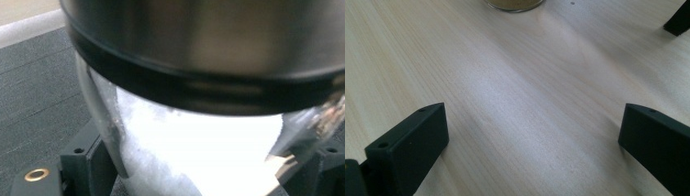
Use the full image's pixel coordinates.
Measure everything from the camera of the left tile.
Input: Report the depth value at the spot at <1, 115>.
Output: Approx. 20.9 cm
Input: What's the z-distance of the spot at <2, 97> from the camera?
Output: Approx. 22.5 cm
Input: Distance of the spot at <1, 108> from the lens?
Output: Approx. 21.5 cm
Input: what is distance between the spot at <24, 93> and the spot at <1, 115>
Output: Approx. 3.0 cm
